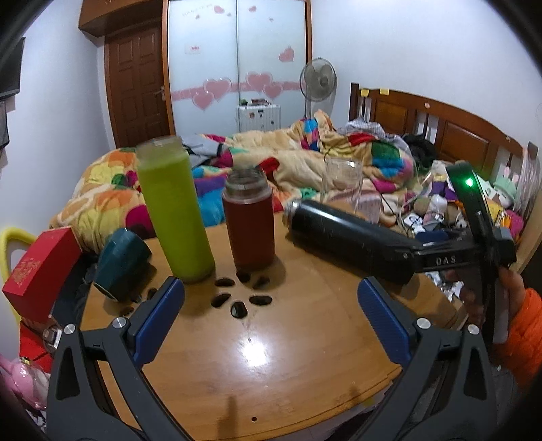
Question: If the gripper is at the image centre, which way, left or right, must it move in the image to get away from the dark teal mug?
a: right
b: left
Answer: a

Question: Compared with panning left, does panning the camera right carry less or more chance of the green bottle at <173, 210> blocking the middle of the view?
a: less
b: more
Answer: a

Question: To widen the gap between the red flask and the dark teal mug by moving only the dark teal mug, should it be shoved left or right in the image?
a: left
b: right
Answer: a

